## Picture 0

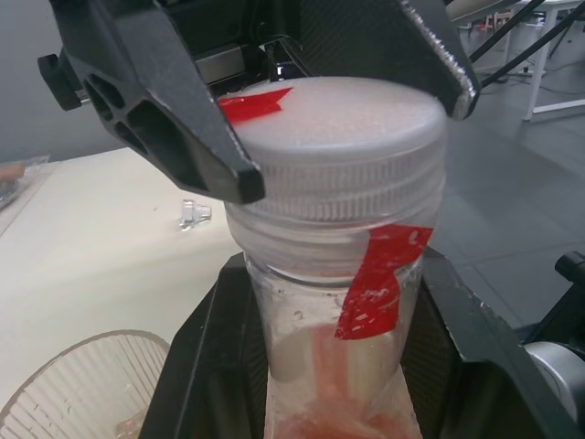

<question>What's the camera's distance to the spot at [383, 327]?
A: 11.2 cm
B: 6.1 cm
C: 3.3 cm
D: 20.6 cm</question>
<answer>B</answer>
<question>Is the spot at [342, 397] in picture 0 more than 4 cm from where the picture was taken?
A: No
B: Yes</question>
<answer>B</answer>
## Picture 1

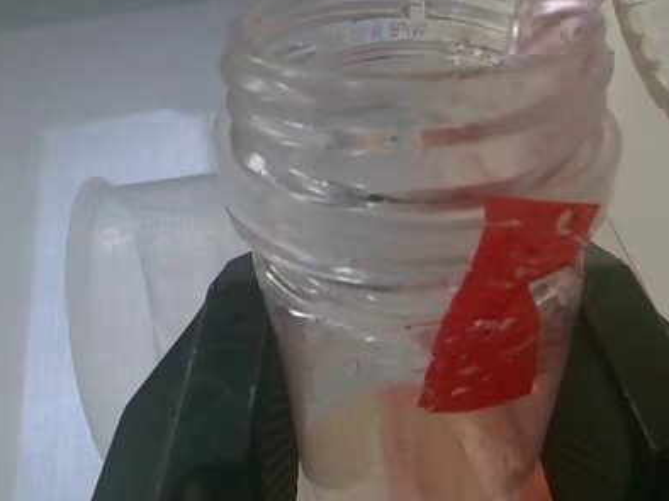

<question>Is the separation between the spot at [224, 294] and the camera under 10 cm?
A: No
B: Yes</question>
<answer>B</answer>
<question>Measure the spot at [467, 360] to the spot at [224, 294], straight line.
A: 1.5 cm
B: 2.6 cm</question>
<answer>B</answer>
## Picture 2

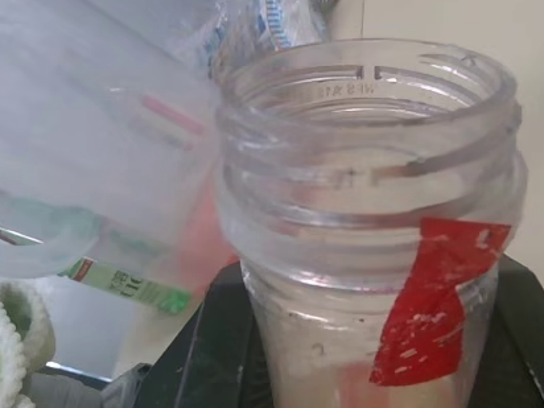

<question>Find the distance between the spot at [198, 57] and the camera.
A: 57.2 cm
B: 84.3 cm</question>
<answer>A</answer>
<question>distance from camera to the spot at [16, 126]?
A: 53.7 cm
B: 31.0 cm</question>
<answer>B</answer>
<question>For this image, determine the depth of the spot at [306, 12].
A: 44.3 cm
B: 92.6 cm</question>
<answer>A</answer>
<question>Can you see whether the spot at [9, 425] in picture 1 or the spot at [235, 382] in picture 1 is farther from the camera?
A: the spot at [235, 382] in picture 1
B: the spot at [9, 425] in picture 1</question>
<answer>B</answer>
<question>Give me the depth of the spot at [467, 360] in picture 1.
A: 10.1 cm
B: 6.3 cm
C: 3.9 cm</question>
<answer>B</answer>
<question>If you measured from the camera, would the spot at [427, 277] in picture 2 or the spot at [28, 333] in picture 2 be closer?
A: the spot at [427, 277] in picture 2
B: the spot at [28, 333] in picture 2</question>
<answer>A</answer>
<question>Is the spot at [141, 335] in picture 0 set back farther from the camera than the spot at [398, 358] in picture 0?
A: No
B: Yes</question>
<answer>B</answer>
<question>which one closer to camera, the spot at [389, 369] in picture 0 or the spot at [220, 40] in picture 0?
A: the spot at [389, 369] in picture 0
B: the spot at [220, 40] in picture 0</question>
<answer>A</answer>
